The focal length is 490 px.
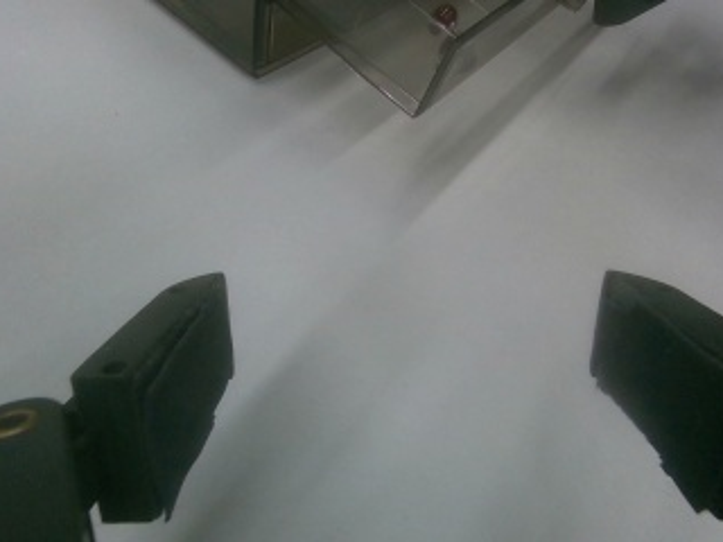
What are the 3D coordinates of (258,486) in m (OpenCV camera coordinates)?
(-0.026, 0.055, 0.125)

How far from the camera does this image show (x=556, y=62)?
26.0cm

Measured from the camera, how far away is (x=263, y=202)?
171 millimetres

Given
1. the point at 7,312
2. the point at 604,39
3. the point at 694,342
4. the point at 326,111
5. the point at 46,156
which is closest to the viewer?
the point at 694,342

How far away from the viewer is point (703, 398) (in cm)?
6.9

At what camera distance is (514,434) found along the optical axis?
148 mm

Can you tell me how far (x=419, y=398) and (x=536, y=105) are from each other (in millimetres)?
163

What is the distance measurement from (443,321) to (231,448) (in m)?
0.076

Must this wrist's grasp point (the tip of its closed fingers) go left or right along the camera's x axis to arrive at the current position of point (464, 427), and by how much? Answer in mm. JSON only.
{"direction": "right", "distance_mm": 20}

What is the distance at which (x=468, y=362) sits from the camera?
15.7cm

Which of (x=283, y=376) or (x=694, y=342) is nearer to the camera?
(x=694, y=342)

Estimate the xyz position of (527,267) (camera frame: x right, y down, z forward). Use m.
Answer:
(0.062, -0.001, 0.182)

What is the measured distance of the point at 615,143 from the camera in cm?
23.5

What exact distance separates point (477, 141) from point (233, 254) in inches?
4.66

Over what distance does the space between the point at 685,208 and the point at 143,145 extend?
0.758 feet

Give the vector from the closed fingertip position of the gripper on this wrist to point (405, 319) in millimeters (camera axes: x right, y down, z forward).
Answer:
(4, 9, 47)

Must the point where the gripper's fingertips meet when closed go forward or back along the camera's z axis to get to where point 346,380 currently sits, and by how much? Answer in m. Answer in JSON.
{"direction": "forward", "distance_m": 0.032}

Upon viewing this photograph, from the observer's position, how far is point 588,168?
0.221 m

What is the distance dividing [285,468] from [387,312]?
57mm

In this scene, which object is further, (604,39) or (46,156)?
(604,39)

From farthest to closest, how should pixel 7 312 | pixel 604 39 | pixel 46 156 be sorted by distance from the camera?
1. pixel 604 39
2. pixel 46 156
3. pixel 7 312

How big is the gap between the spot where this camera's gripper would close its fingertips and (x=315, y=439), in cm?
5.1

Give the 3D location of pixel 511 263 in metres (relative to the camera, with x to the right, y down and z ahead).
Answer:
(0.056, -0.003, 0.182)

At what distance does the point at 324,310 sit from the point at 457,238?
60 mm

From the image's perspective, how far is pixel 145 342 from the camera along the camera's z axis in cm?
6.8

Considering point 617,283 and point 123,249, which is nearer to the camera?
point 617,283

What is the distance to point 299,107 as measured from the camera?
0.198 metres
